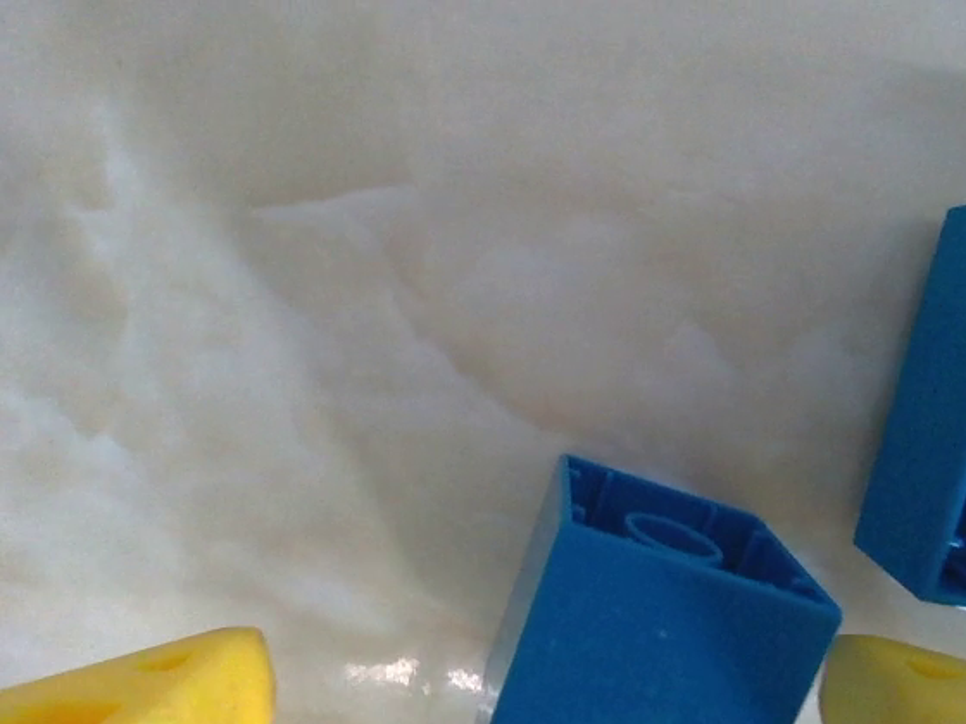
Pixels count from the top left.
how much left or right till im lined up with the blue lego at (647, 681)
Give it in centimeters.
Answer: right by 1.1
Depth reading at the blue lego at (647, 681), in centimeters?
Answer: 7.2
